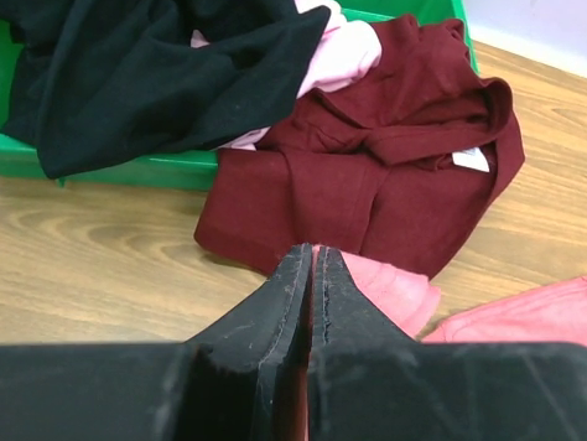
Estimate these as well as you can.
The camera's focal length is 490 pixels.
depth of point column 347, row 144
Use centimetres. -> Roughly 32.2 centimetres.
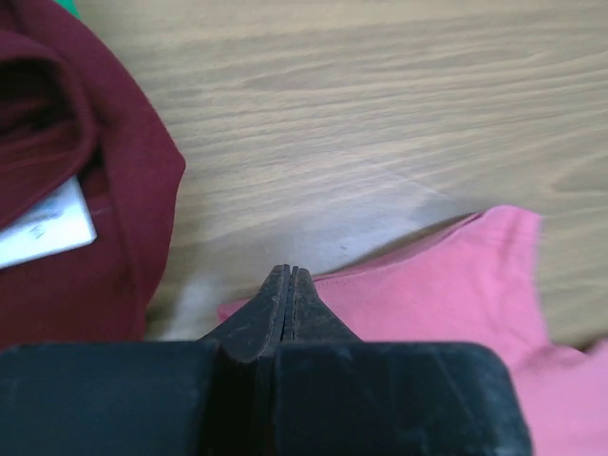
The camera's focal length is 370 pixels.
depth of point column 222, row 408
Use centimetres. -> Roughly 4.6 centimetres.
